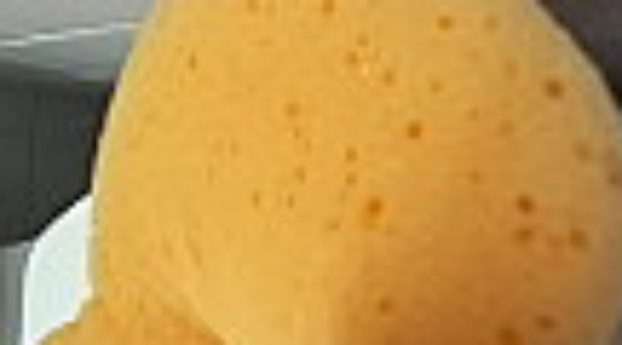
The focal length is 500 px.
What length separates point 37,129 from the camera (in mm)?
551

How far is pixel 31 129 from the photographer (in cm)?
54.5

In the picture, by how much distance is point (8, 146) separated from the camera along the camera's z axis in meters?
0.53

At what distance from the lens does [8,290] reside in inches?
14.73
